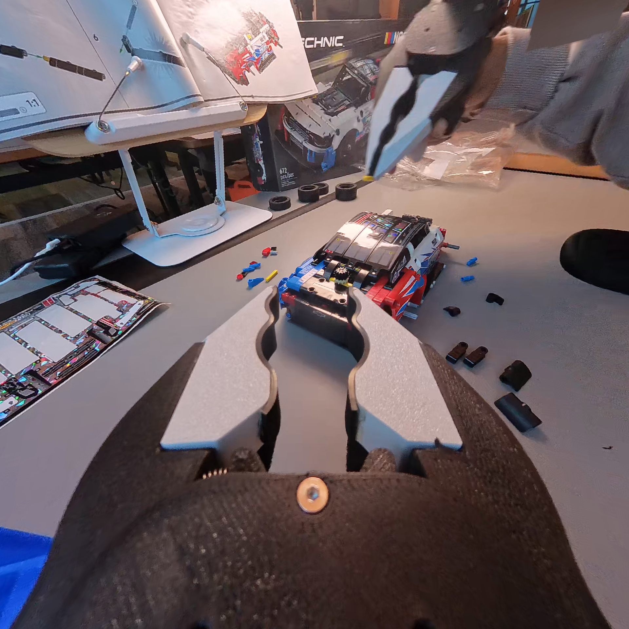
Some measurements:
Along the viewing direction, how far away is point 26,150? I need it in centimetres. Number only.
109.1
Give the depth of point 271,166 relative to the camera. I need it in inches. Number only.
22.2
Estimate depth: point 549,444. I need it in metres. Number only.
0.173
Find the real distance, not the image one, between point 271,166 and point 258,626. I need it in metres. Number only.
0.644
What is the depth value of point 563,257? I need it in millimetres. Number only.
319
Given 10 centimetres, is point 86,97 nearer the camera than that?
no
